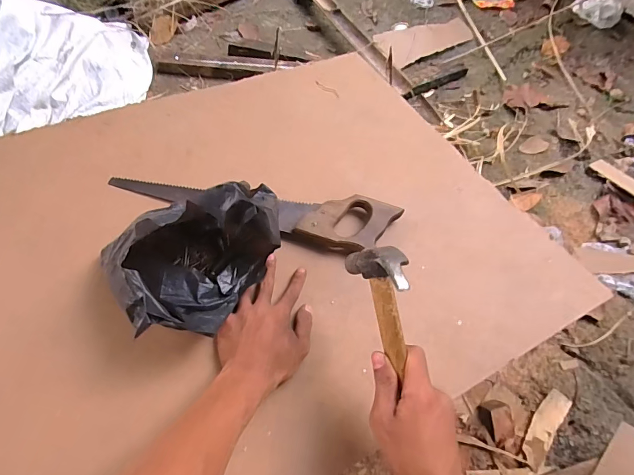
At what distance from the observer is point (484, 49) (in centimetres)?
148.1

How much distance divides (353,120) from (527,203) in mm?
635

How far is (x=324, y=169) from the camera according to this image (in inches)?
26.35

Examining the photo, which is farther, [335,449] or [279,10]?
[279,10]

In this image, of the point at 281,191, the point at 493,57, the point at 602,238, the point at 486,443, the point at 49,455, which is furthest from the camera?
the point at 493,57

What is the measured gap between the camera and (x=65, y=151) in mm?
564

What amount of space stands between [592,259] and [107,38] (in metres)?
1.512

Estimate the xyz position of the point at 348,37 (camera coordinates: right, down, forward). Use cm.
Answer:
(10.3, -68.0, 133.5)

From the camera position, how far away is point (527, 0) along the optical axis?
5.573 feet

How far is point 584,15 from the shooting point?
166.0 cm

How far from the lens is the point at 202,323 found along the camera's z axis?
0.412 metres

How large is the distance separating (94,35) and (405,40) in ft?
3.335

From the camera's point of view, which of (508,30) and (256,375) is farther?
(508,30)

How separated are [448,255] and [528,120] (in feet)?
3.031

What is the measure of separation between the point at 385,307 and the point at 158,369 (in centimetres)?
27.3

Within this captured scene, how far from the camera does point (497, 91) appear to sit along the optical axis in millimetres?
1349

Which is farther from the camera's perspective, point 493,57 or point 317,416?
point 493,57

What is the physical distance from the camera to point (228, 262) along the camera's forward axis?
0.482m

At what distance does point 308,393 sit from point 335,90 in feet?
1.873

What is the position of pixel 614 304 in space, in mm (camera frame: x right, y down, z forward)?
(692, 158, 986)

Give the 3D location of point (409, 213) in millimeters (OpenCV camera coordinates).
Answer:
(142, -37, 627)

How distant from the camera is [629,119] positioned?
135.2 cm

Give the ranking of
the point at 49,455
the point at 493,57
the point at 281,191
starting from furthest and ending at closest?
1. the point at 493,57
2. the point at 281,191
3. the point at 49,455
